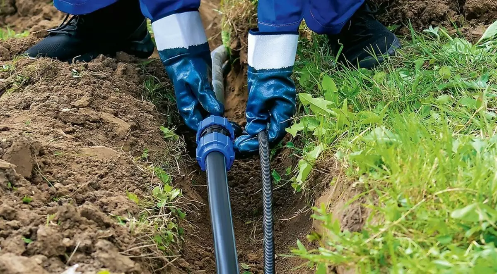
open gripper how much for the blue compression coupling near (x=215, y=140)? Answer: 0.07 metres.
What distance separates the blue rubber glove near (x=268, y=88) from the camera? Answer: 1.41 metres.
